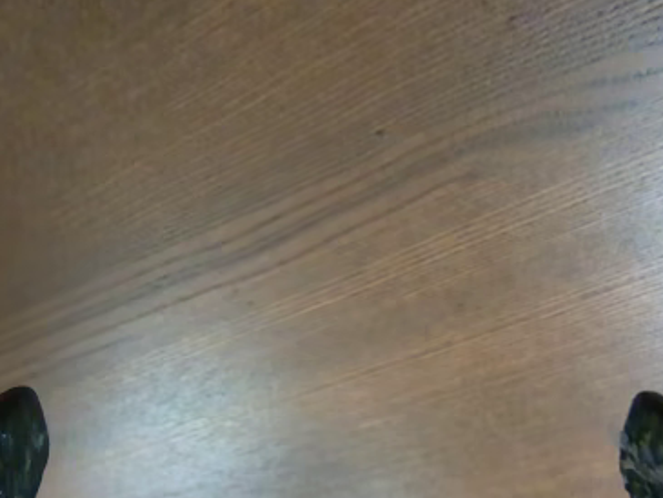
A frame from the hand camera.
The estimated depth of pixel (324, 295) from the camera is 27.3 centimeters.
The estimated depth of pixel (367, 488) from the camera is 33.8 centimeters.
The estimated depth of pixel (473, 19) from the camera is 20.5 centimeters.
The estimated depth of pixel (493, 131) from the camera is 22.5 centimeters.
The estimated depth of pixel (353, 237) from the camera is 25.6 centimeters.
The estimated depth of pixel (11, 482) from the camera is 8.7 centimeters.
